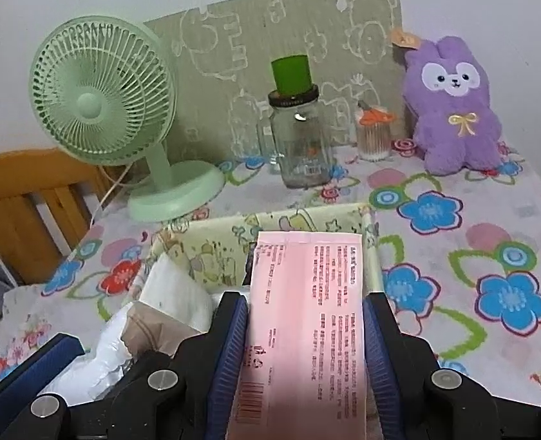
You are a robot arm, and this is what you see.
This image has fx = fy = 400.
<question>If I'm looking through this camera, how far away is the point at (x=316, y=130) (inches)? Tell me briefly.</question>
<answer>21.2 inches or so.</answer>
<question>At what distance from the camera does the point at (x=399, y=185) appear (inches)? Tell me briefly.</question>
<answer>Estimated at 20.8 inches.</answer>
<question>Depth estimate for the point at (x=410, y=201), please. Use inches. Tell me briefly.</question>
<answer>I'd say 19.3 inches.</answer>
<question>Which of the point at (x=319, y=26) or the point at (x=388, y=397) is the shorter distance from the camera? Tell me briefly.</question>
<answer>I'd say the point at (x=388, y=397).</answer>
